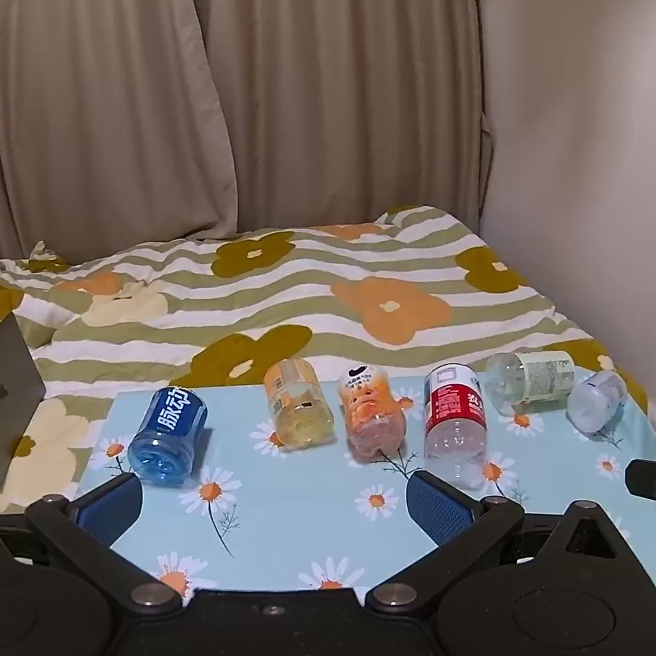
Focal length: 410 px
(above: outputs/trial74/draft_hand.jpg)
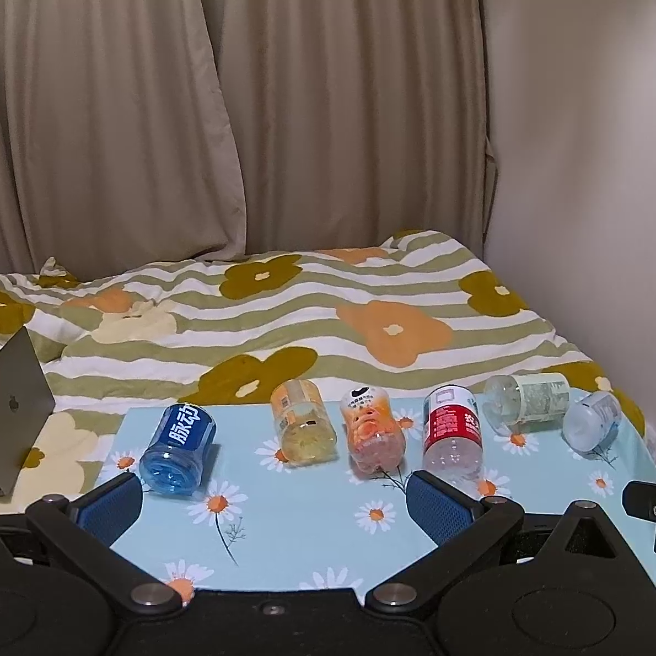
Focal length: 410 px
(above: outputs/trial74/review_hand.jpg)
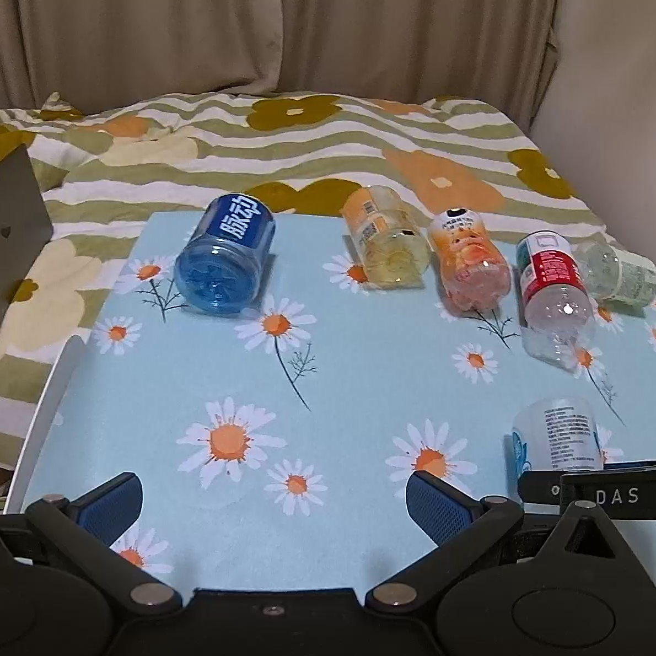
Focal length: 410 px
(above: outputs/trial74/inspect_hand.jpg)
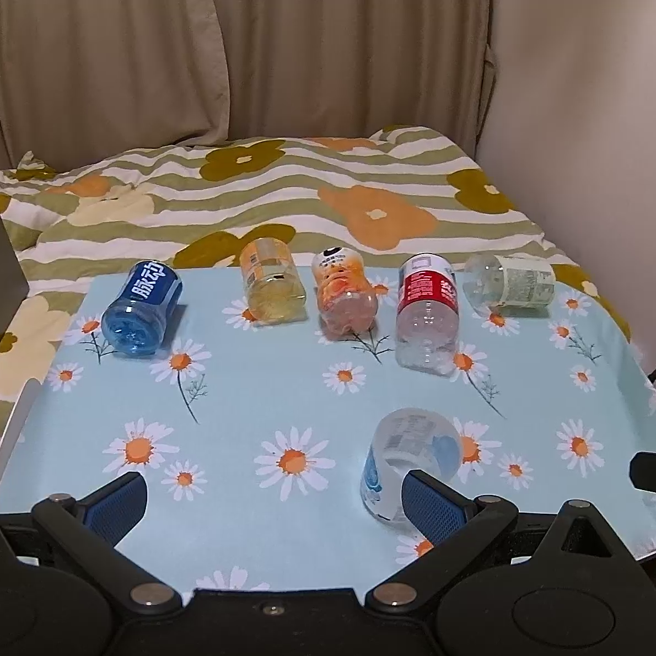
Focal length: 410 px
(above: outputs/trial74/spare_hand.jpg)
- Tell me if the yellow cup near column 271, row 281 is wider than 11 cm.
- No.
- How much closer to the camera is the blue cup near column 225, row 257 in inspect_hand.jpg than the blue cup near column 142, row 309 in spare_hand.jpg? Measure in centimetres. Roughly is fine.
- 9 cm.
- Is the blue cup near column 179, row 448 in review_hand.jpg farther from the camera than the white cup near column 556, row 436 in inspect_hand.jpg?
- Yes.
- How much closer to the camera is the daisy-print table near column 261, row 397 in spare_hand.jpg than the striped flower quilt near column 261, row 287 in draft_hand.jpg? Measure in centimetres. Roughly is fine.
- 68 cm.
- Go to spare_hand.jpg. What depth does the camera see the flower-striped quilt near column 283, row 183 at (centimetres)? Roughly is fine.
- 95 cm.
